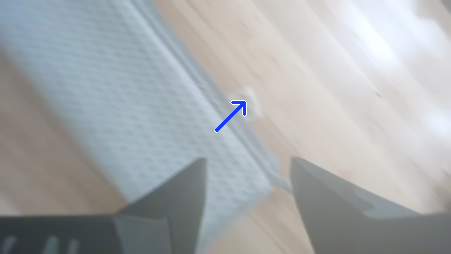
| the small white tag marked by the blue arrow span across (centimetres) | 2 |
